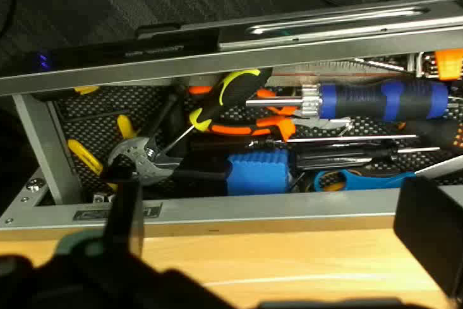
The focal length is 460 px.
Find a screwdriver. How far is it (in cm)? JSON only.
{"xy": [396, 100], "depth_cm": 45.5}
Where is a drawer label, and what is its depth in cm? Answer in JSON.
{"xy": [95, 214], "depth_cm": 51.5}
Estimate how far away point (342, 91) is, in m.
0.463
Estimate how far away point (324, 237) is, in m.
0.466
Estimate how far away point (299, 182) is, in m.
0.527
